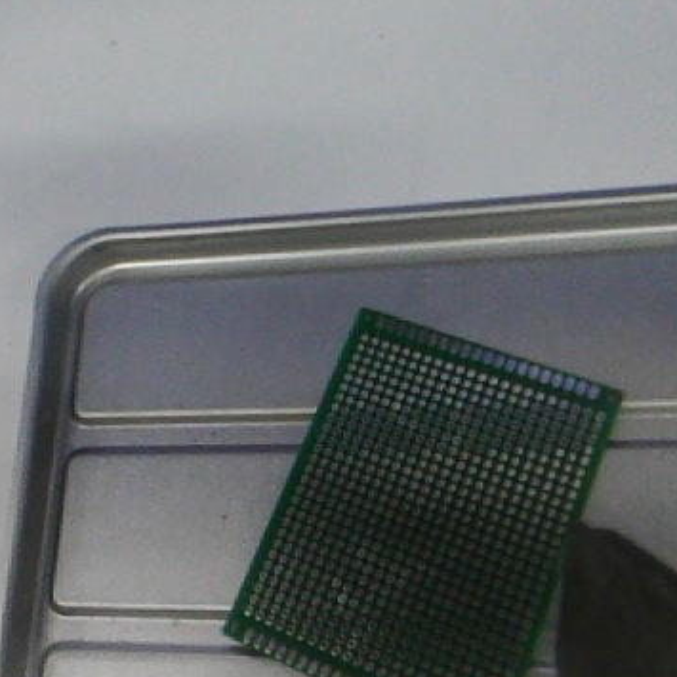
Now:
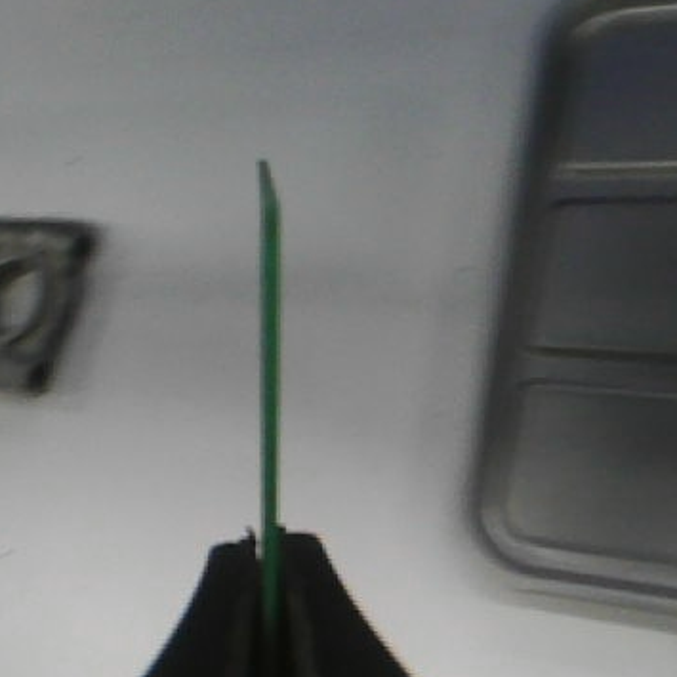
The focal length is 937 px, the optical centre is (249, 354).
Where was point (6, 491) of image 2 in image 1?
out of view
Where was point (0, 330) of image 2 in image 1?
out of view
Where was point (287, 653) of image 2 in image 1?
on the gripper
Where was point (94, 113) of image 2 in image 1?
out of view
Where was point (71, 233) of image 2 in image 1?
out of view
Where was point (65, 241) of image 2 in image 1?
out of view
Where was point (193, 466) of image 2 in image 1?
out of view
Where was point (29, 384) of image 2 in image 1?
out of view
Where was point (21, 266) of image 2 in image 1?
out of view
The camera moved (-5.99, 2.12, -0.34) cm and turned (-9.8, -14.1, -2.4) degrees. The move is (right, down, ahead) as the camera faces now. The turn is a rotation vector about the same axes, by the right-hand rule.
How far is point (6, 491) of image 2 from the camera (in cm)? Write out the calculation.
Same point in image 1: out of view, so can't triangulate
Depth ≈ 29.5 cm
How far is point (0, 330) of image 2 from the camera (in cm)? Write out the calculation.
Same point in image 1: out of view, so can't triangulate
Depth ≈ 30.5 cm
